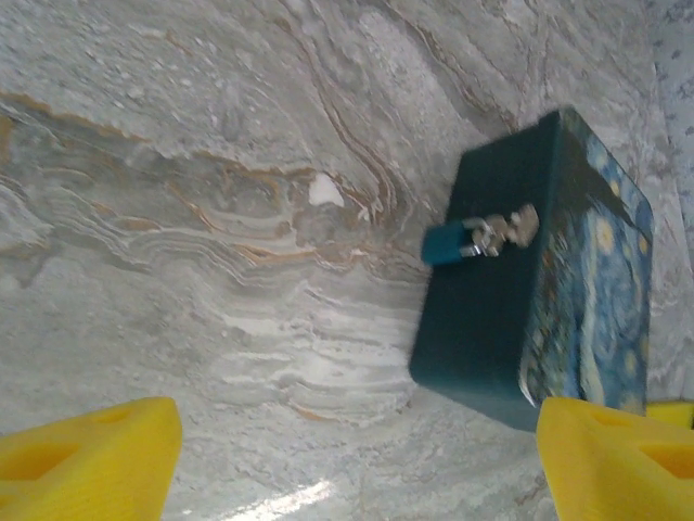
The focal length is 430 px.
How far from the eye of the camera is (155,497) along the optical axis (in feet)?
0.277

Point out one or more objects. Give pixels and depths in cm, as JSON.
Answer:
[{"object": "silver shackle", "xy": [470, 252], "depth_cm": 23.2}]

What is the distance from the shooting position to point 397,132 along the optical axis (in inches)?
10.42

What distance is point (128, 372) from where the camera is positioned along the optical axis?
6.32 inches

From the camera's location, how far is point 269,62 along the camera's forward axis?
0.216 metres

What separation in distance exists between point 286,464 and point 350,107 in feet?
0.623

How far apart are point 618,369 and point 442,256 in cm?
11.8

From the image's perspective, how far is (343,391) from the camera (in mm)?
217

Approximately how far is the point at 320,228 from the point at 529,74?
10.85 inches

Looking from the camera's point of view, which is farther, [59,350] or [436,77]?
[436,77]

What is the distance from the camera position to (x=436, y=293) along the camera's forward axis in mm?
251

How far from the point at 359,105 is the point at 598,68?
1.212 feet

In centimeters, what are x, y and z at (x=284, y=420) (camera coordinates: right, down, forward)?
(-3.1, 7.3, 19.6)

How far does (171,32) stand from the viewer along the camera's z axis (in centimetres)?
18.8

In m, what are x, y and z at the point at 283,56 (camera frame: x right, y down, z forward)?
(-0.036, -0.107, 0.221)

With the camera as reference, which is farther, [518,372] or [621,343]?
[621,343]

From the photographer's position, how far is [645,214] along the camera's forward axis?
296 mm
